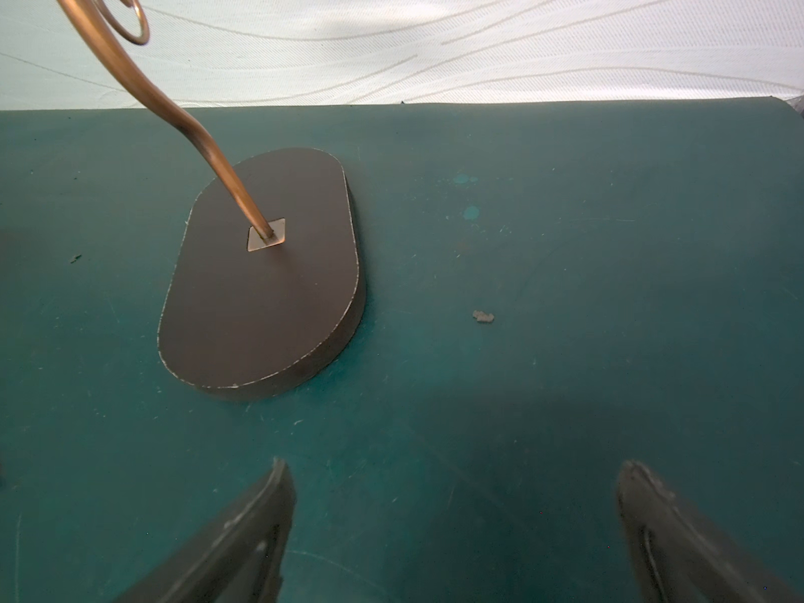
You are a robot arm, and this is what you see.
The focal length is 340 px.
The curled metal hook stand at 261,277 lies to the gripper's left.
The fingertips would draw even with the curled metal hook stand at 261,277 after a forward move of 143 millimeters.
